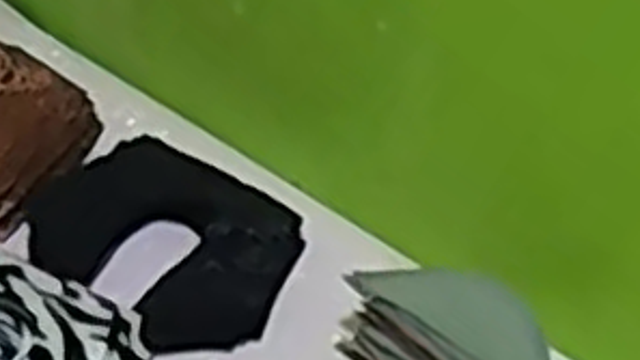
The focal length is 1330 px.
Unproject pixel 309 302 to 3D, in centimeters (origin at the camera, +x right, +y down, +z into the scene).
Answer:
(-0.6, 7.2, 78.1)

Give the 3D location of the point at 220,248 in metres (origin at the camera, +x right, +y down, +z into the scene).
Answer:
(-0.057, 0.040, 0.765)

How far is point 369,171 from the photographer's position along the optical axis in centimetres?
81.0

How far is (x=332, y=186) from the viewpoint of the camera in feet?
2.752

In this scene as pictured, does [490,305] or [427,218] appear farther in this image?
[427,218]

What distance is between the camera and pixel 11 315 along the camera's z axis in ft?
2.383

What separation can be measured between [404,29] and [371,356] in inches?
7.17

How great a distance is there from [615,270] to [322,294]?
0.174 m

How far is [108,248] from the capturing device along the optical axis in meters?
0.809

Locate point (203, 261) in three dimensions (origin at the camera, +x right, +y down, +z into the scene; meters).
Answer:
(-0.067, 0.047, 0.763)

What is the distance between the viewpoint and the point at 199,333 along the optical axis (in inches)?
29.85

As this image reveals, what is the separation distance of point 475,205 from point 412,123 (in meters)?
0.059

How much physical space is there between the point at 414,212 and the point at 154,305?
0.163 metres

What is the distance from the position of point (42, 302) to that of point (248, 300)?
0.392ft

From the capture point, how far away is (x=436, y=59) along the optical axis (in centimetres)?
73.5

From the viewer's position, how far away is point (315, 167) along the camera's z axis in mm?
847

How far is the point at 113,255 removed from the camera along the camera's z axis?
0.805 metres

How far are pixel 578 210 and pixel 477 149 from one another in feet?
0.219

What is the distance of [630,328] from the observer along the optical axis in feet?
2.333

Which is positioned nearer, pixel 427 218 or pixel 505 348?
pixel 505 348

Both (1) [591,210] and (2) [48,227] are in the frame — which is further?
(2) [48,227]
